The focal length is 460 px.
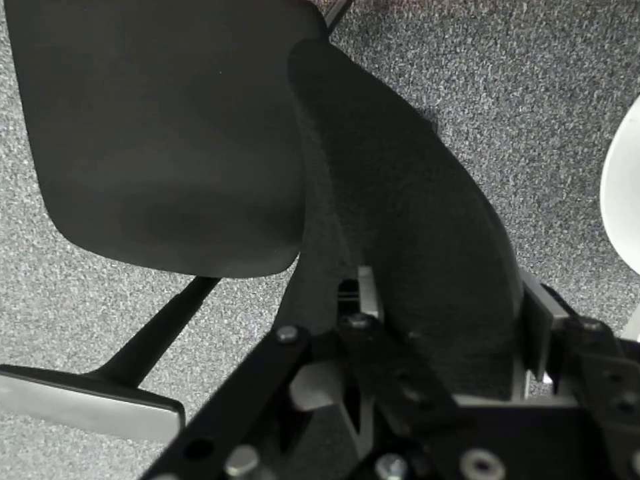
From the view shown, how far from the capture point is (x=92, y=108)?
645 millimetres

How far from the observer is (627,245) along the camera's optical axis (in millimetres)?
1073

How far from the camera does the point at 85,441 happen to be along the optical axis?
6.304 ft

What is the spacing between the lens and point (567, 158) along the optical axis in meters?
1.01

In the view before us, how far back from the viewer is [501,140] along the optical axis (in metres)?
1.02

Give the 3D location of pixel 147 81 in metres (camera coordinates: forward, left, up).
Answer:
(0.618, 0.225, 0.208)

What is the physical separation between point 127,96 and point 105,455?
5.946 ft

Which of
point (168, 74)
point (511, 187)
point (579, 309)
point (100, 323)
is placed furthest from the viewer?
point (100, 323)

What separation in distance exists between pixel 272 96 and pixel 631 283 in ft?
3.50

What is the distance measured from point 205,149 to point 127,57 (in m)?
0.15

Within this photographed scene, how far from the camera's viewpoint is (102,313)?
1.53m

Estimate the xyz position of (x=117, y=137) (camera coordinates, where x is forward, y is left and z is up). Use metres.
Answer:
(0.654, 0.278, 0.143)

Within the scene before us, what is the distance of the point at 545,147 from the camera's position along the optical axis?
100.9 centimetres

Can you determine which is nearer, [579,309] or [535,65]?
[535,65]

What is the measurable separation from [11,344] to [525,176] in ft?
5.82

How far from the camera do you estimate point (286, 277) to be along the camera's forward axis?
1.32 m

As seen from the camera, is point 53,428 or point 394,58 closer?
point 394,58

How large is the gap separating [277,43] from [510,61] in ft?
1.93

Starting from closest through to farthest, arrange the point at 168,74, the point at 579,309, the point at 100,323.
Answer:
1. the point at 168,74
2. the point at 579,309
3. the point at 100,323

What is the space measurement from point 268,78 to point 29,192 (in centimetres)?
105.6

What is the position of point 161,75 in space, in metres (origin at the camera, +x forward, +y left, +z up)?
(0.613, 0.205, 0.216)

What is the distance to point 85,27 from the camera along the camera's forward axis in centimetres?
60.2

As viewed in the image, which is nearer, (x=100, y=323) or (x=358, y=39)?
(x=358, y=39)
